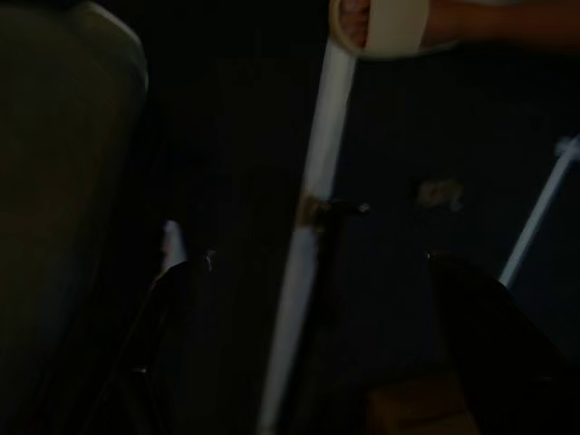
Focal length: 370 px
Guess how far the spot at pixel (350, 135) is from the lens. Approximately 53.8 centimetres
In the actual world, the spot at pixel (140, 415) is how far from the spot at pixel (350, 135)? Approximately 50.9 centimetres
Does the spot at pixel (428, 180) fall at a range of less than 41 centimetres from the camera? No
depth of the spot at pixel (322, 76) Approximately 49.8 centimetres
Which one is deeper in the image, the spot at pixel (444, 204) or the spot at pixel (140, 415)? The spot at pixel (444, 204)
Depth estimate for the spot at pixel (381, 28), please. Approximately 46.1 centimetres
